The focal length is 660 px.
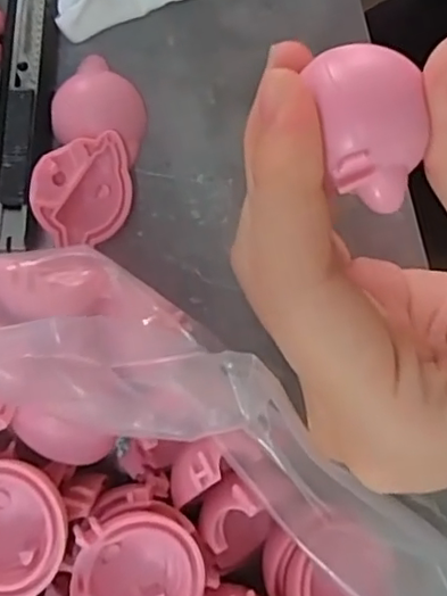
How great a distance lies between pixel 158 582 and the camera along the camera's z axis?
0.16 m

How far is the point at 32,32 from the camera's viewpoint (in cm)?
19.0

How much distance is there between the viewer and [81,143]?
18.0 cm

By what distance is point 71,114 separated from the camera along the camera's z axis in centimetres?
18.9

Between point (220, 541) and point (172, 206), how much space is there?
0.301 feet

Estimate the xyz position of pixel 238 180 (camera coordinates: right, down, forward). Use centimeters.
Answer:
(0.4, -3.7, 19.8)

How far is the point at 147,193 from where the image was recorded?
0.645 feet

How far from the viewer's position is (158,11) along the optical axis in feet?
0.66

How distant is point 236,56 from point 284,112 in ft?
0.30

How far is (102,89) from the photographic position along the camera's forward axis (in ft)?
0.63

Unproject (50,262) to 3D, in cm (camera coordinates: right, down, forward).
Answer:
(-4.0, -0.9, 14.9)

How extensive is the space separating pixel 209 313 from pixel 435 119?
0.297ft

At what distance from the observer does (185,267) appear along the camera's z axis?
195 mm

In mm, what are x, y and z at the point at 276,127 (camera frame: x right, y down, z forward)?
(10, -32, 120)

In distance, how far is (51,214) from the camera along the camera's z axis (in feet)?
0.58
